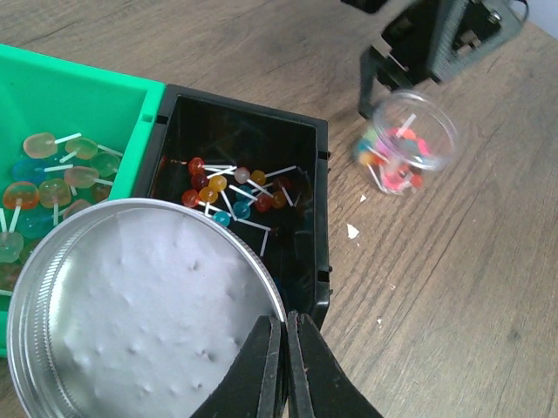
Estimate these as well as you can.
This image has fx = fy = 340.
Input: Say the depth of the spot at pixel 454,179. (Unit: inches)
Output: 14.9 inches
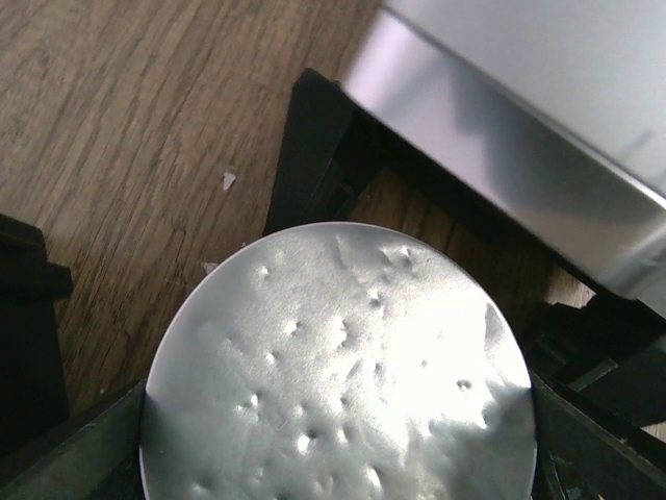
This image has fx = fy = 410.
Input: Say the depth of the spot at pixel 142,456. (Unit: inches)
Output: 3.0 inches
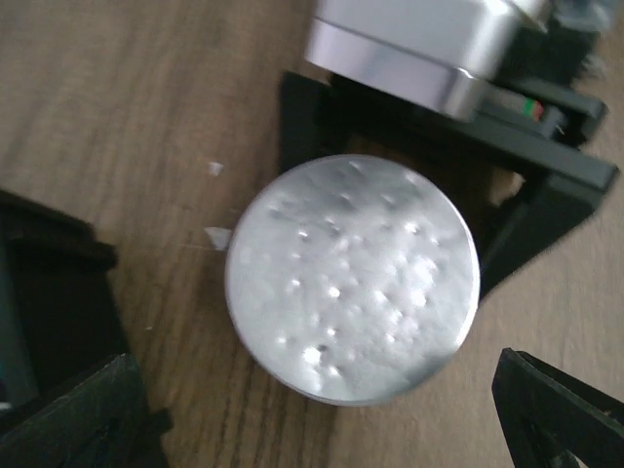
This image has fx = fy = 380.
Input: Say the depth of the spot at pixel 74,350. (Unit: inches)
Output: 5.9 inches
